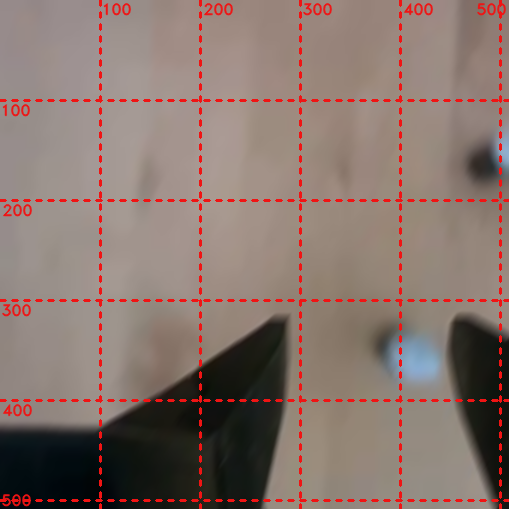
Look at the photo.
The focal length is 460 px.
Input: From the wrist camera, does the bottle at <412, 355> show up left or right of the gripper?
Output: right
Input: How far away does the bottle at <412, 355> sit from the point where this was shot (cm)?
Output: roughly 17.9 cm
